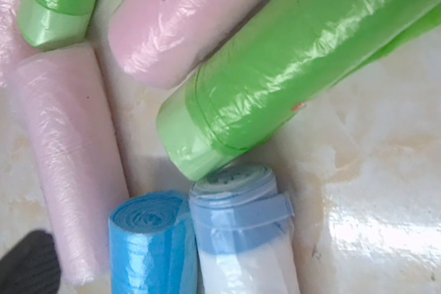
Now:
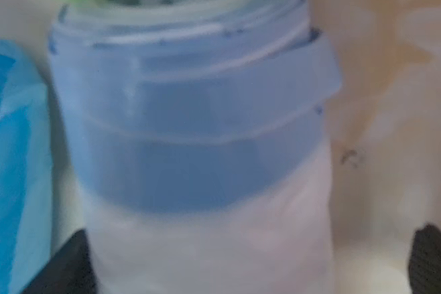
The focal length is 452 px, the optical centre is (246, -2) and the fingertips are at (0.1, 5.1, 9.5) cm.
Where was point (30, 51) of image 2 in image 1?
[188, 196]
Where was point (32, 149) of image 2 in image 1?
[187, 239]
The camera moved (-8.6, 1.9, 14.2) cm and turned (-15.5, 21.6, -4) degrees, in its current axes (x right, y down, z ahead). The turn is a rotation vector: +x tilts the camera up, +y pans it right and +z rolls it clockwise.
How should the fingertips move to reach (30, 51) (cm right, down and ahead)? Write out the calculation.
Match in image 1: (188, 196)
Lens distortion: small
Without the rotation = (188, 196) rotated by (15.5, -21.6, 4) degrees = (-2, 67)
Parallax in x = -2 - 30 = -32 px
Pixels from centre = -2 - 246 = -248 px
Depth = (focal length * move right - pixels from centre * move ahead) / parallax = (452 * (-8.6) - (-248) * 14.2) / (-32) = (-3887.2 - (-3521.6)) / (-32) = -365.6 / (-32) = 11.4 cm
Right of the camera = (x - centre x) * depth / focal length = (30 - 246) * 11.4 / 452 = -5.4 cm
Down from the camera = (y - centre y) * depth / focal length = (51 - (-2)) * 11.4 / 452 = 1.3 cm
From the fingertips = (right, down, depth) - fingertips = (-5.4, 1.3, 11.4) - (0.1, 5.1, 9.5) = (-5.5, -3.8, 1.9) cm
Between the fingers? no
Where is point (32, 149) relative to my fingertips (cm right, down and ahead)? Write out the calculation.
Match in image 1: (187, 239)
Lens distortion: small, but non-square pixels can throw off triangulation
Depth ~ 10.4 cm
Right of the camera ~ -4.9 cm
Down from the camera ~ 3.3 cm
From the fingertips = (right, down, depth) - fingertips = (-4.9, 3.3, 10.4) - (0.1, 5.1, 9.5) = (-5.0, -1.8, 0.9) cm
Between the fingers? no
